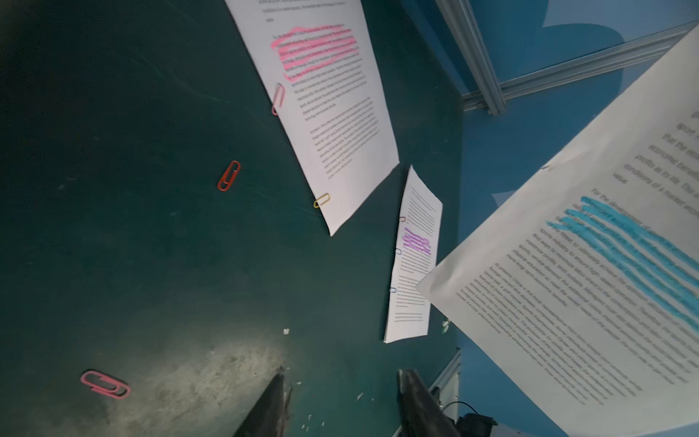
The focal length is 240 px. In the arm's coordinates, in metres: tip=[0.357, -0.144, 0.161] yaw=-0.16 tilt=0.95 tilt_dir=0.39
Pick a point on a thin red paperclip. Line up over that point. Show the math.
Thin red paperclip: pixel (280, 87)
Spot straight below the gripper: (199, 304)
Offset right in the image ≈ 0.072 m
Offset up in the image ≈ 0.183 m
Image right, in the arm's axes = (cos(yaw), sin(yaw)) = (cos(-0.16), sin(-0.16)) = (0.987, -0.159)
Image up, in the arm's axes = (-sin(yaw), cos(yaw)) = (0.159, 0.987)
Move = offset right · image right + offset up · image up = 0.072 · (0.987, -0.159) + 0.183 · (0.159, 0.987) = (0.100, 0.169) m
Goal = tip + move = (0.357, -0.144) + (0.100, 0.169) = (0.457, 0.025) m
Length of the move = √(0.100² + 0.169²) = 0.196 m
Lined up to begin with (within 0.02 m)? 0.196 ≥ 0.02, so no
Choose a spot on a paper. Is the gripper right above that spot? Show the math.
Paper: pixel (307, 40)
Spot straight below the gripper: (199, 304)
Offset right in the image ≈ 0.104 m
Offset up in the image ≈ 0.240 m
Image right, in the arm's axes = (cos(yaw), sin(yaw)) = (cos(-0.16), sin(-0.16)) = (0.987, -0.159)
Image up, in the arm's axes = (-sin(yaw), cos(yaw)) = (0.159, 0.987)
Move = offset right · image right + offset up · image up = 0.104 · (0.987, -0.159) + 0.240 · (0.159, 0.987) = (0.141, 0.220) m
Goal = tip + move = (0.357, -0.144) + (0.141, 0.220) = (0.498, 0.076) m
Length of the move = √(0.141² + 0.220²) = 0.261 m
Lined up (within 0.02 m)? 0.261 ≥ 0.02, so no
